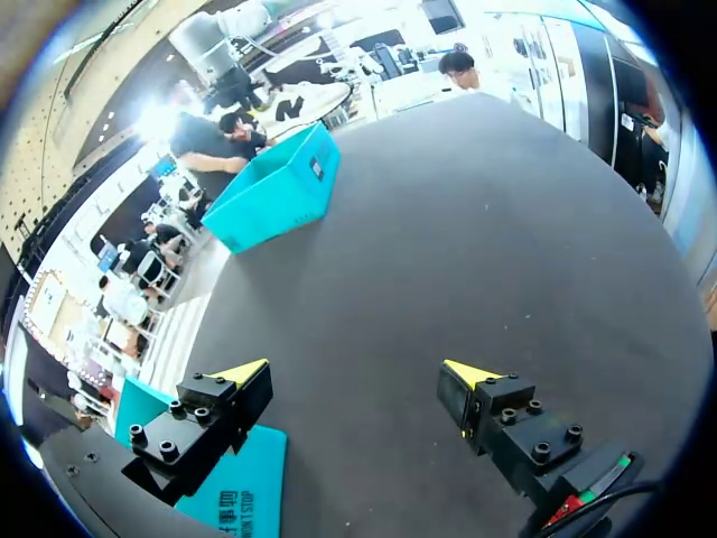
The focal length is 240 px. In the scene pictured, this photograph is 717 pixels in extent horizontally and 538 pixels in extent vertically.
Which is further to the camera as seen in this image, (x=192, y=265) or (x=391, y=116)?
(x=192, y=265)

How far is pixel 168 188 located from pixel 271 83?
588.2cm

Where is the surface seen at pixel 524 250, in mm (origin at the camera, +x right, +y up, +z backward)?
(213, 31, -245)

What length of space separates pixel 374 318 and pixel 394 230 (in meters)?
0.155

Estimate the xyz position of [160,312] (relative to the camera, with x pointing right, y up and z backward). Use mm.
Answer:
(-3191, -611, -2857)

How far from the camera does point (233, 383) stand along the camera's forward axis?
2.92 inches

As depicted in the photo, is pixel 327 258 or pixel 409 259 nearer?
pixel 409 259

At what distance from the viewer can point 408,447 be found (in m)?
0.177

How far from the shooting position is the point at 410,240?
1.123ft

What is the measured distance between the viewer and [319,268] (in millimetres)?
393

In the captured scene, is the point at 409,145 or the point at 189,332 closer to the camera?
the point at 409,145

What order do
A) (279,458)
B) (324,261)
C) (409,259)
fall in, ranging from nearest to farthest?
(279,458) < (409,259) < (324,261)

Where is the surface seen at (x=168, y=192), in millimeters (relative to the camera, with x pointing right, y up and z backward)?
(-4486, 1969, -4087)

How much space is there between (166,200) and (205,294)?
367.5 cm

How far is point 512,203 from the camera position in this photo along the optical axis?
0.971 ft

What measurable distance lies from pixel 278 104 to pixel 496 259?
1.958 feet

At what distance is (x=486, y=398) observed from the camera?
6.1 centimetres

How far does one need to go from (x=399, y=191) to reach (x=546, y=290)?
32.2cm

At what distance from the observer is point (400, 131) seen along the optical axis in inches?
25.58

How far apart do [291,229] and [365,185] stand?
19.4 centimetres

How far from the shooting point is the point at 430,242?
322 millimetres

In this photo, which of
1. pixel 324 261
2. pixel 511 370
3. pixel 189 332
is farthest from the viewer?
pixel 189 332

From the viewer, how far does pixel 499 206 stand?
0.304m
